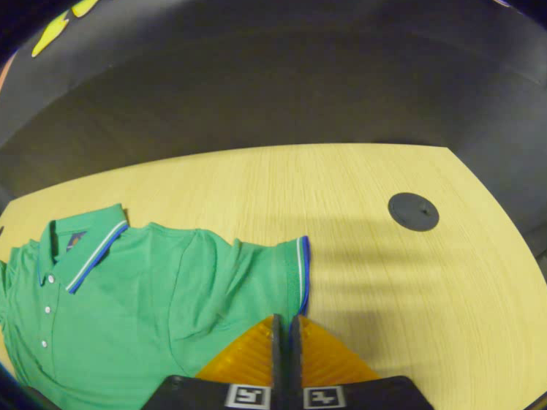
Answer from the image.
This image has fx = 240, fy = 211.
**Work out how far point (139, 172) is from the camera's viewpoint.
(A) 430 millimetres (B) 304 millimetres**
(B)

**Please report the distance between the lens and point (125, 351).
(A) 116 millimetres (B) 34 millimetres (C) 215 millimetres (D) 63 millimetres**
(A)

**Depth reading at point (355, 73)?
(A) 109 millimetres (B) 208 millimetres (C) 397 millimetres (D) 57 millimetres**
(B)

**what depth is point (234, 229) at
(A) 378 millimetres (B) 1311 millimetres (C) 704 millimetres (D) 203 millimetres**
(D)

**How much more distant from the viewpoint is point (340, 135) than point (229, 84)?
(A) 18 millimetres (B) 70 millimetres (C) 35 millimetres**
(B)

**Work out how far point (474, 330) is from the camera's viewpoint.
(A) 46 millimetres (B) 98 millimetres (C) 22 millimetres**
(B)

